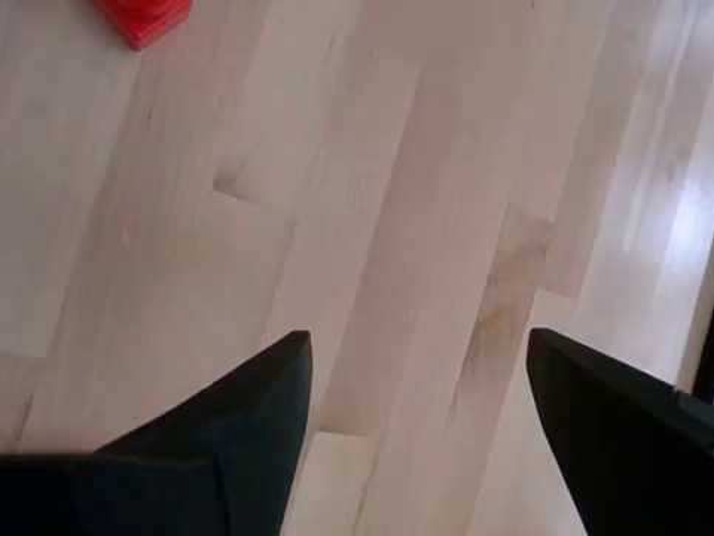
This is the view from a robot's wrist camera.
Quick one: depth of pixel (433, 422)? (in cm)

About 31.9cm.

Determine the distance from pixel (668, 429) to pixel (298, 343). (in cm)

Estimated: 6.4cm.

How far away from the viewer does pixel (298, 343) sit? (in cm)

Maybe 9.7cm.

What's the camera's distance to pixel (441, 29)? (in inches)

About 11.6in.

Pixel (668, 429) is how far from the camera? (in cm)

6.3cm.

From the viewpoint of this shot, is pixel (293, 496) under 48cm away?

Yes

